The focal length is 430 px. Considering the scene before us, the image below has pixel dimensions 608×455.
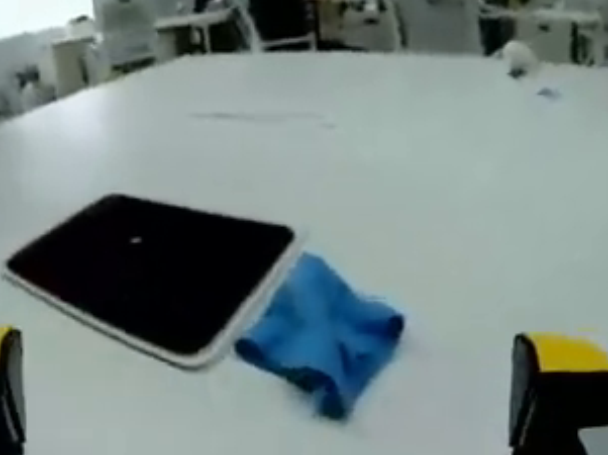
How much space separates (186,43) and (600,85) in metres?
4.204

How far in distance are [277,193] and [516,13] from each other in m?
2.845

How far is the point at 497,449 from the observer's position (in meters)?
0.184

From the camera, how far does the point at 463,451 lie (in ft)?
0.616

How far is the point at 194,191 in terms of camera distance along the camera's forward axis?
0.450 metres

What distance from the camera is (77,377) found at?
0.231m

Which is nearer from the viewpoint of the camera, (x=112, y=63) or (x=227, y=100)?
(x=227, y=100)

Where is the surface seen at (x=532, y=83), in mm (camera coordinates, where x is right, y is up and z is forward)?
(493, 275, 776)

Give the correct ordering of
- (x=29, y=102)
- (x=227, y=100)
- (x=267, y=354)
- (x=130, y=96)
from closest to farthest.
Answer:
(x=267, y=354), (x=227, y=100), (x=130, y=96), (x=29, y=102)

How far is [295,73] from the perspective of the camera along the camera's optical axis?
940 millimetres

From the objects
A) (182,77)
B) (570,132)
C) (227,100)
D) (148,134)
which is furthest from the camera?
(182,77)

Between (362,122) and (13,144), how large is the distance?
61.3 centimetres

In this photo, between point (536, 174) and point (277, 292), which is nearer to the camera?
point (277, 292)

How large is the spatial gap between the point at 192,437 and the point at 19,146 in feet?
2.155

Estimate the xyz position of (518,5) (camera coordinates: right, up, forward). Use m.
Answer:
(1.694, 1.570, 2.633)

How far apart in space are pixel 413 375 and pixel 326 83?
0.717 m

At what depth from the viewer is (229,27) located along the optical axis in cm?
414.8

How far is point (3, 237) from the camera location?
1.206 feet

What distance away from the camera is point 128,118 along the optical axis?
2.361 ft

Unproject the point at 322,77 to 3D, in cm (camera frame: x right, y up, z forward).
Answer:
(4.4, 32.2, 88.9)

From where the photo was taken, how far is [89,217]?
1.296ft

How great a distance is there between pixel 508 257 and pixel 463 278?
0.160 feet

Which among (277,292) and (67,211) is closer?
(277,292)
